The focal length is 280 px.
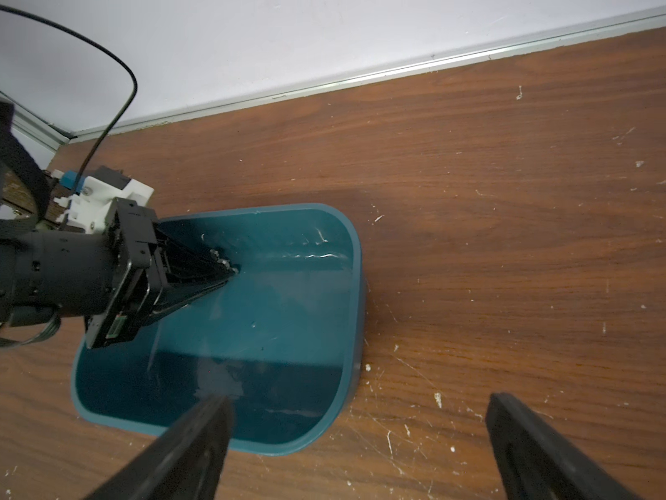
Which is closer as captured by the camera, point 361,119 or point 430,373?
point 430,373

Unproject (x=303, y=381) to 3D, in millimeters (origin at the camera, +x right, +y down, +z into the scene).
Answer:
(-25, 106, 242)

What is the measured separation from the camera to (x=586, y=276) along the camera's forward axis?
0.21m

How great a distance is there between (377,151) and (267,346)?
0.775 feet

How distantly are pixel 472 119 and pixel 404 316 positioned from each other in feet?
0.74

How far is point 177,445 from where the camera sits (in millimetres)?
70

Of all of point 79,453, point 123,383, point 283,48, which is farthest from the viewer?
point 283,48

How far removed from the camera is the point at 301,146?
385mm

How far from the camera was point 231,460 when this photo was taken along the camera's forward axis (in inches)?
9.38

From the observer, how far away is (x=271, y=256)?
0.989 feet

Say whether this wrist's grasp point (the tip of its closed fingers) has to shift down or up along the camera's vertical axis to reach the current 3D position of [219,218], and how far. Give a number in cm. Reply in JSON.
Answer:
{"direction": "up", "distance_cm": 7.8}

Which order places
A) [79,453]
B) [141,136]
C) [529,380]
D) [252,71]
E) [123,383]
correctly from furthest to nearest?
[141,136], [252,71], [79,453], [123,383], [529,380]

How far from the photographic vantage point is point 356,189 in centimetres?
32.0

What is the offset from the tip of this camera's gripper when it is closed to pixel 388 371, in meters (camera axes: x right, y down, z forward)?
(0.041, 0.041, 0.132)

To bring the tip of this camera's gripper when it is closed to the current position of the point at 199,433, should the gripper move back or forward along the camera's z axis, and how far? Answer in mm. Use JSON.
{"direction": "back", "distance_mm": 20}

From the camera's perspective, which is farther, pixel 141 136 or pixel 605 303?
pixel 141 136

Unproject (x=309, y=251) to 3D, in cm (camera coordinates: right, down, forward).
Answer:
(-2.2, 0.2, 28.6)

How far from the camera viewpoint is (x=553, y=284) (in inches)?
8.45

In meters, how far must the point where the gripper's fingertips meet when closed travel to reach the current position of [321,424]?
0.09

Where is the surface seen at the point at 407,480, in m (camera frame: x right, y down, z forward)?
(0.052, 0.151, 0.194)

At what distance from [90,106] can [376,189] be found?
1.910 ft

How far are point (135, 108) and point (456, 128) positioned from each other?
1.827ft

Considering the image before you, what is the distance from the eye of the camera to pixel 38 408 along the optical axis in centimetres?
33.6

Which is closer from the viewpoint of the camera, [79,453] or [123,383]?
[123,383]

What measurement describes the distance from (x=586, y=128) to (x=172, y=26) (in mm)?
515

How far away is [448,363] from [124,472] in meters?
0.20

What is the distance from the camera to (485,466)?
18.3cm
